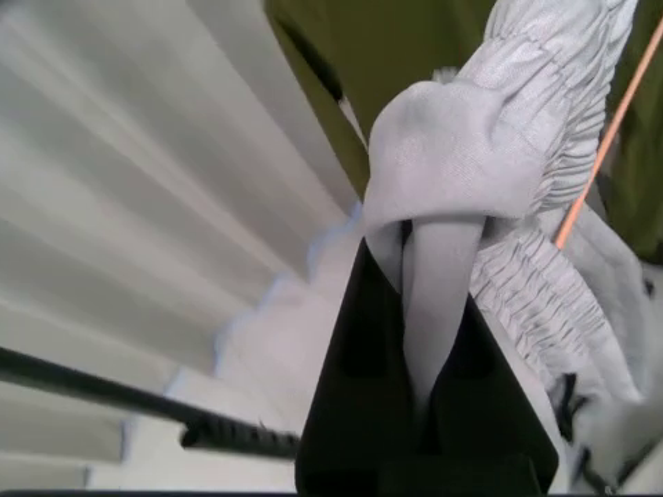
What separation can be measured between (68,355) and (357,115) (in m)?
0.994

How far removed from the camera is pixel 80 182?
37.11 inches

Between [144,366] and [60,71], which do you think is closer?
[60,71]

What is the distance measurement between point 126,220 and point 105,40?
0.386 meters

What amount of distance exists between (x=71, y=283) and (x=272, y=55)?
694mm

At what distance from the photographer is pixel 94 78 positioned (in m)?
0.841

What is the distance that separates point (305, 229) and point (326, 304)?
0.797 ft

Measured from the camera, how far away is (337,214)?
56.91 inches

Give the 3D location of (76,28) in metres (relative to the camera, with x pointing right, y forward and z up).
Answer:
(-0.435, 0.793, 0.378)

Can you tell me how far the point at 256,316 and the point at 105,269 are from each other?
489mm

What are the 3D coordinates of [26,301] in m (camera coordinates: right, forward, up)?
(-0.632, 0.970, -0.111)

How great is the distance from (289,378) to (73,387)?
3.220 ft

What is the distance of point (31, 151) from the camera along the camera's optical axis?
86.6cm

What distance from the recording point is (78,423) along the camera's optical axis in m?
1.316

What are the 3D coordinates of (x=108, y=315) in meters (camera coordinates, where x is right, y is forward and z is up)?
(-0.545, 1.136, -0.165)

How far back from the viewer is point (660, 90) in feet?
1.546

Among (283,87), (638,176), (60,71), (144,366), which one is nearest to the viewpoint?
(638,176)

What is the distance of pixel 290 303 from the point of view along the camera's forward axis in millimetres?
1437

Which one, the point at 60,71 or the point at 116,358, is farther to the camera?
the point at 116,358

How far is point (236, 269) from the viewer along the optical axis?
1.352 m

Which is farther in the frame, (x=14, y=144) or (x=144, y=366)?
(x=144, y=366)

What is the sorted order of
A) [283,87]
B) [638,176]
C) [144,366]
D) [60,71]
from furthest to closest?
[144,366] → [283,87] → [60,71] → [638,176]

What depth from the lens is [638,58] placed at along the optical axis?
43.2 cm
